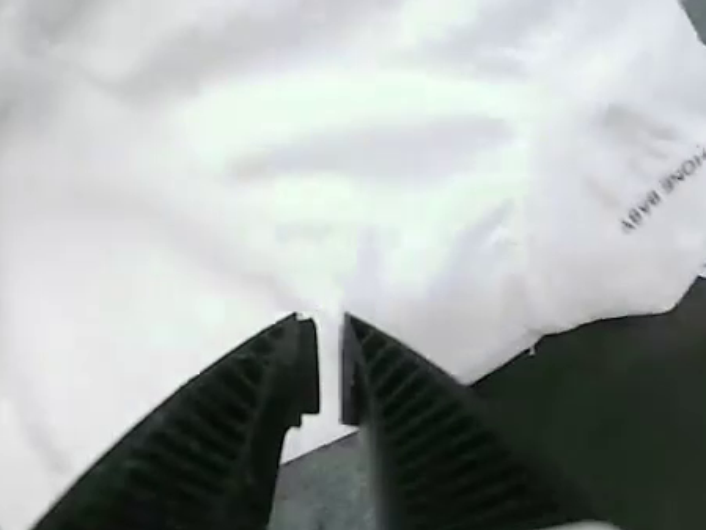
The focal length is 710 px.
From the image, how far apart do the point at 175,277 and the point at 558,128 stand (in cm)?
10.5

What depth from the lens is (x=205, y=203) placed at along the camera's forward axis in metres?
0.173

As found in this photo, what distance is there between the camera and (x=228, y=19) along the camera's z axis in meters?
0.167

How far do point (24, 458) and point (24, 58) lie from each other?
0.095 meters

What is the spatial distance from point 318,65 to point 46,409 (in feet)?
0.347

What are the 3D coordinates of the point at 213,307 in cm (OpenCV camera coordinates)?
(-3.5, 1.0, 17.7)

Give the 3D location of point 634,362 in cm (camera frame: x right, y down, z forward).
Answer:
(7.9, 2.7, 20.1)

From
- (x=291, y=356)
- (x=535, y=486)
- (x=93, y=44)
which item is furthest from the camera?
(x=93, y=44)

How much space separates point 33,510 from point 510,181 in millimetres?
145

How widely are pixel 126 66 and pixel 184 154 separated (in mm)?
24

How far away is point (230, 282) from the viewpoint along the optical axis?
6.97 inches

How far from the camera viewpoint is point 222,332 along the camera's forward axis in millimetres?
179

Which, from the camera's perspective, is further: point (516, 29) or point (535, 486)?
point (516, 29)

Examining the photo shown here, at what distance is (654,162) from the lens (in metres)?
0.185

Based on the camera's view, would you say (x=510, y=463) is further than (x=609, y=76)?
No

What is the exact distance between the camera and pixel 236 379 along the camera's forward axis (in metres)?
0.111

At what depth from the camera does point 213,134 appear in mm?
172

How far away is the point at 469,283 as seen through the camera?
0.601ft

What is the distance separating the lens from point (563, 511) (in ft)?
0.282

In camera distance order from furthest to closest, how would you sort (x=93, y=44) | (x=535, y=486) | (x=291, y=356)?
1. (x=93, y=44)
2. (x=291, y=356)
3. (x=535, y=486)

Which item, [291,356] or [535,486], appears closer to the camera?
[535,486]

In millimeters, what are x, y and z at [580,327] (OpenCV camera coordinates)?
(62, 17, 195)
